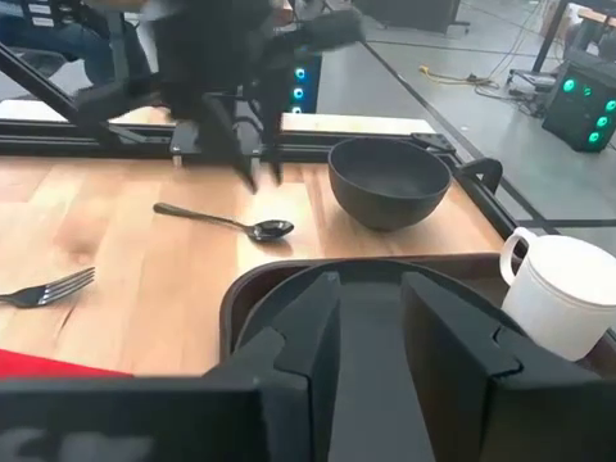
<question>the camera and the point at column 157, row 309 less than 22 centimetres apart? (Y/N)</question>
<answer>N.</answer>
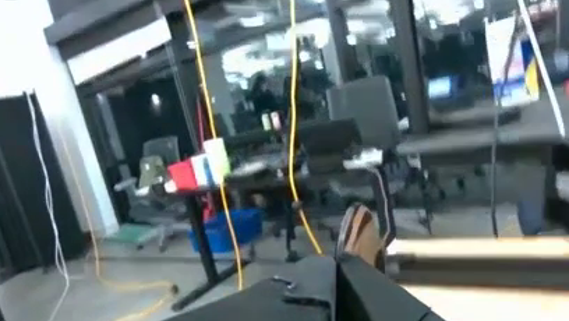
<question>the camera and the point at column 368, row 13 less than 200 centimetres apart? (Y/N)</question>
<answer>N.</answer>
